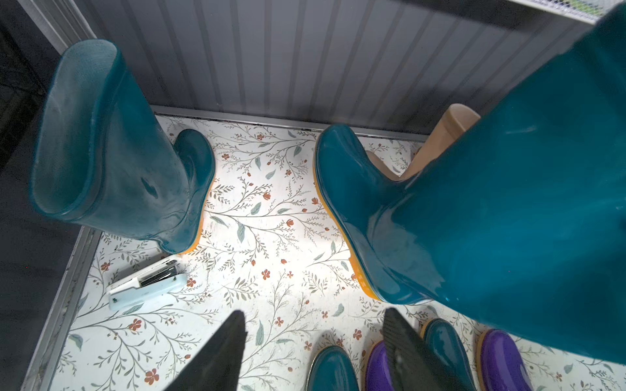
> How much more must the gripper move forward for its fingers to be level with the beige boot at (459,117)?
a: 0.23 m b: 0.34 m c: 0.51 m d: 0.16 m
a
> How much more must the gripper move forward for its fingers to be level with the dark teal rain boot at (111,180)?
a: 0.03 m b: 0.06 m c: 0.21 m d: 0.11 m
d
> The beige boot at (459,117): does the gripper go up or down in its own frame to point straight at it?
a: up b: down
a
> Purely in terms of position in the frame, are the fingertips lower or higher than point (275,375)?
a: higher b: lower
a
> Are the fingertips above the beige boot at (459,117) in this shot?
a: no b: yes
a
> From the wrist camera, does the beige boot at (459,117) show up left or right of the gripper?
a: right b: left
a
